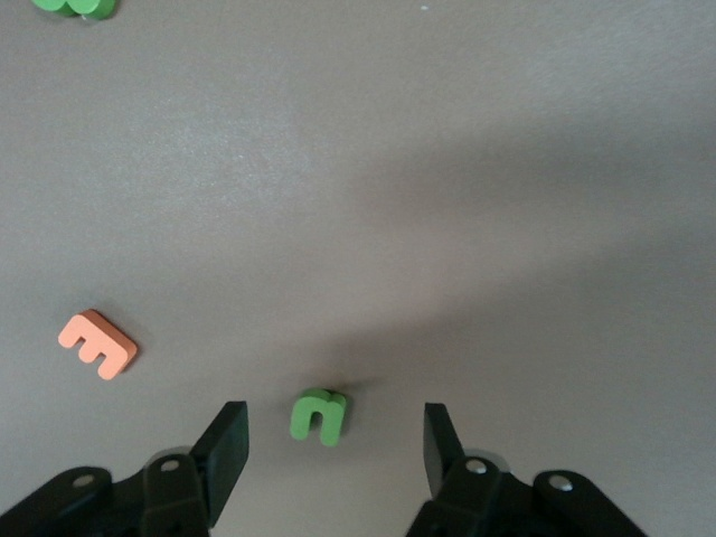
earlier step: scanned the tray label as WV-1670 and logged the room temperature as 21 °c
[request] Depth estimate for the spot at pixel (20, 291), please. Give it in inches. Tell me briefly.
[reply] Approximately 8.1 inches.
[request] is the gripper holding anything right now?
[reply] no, its jaws are apart and not gripping anything.
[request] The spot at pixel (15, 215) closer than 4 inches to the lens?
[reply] No.
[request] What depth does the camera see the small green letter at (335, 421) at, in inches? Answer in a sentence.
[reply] It's 7.9 inches away.
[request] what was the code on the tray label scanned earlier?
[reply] WV-1670
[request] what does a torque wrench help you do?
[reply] it lets you tighten a bolt or nut to a specific amount of torque.
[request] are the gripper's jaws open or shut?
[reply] they're open
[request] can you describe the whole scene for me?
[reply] a plain grey surface has a few colourful letter-shaped pieces scattered on it, one orange and the others green. two black gripper jaws come in from the bottom edge, and soft shadows fall across the right side.
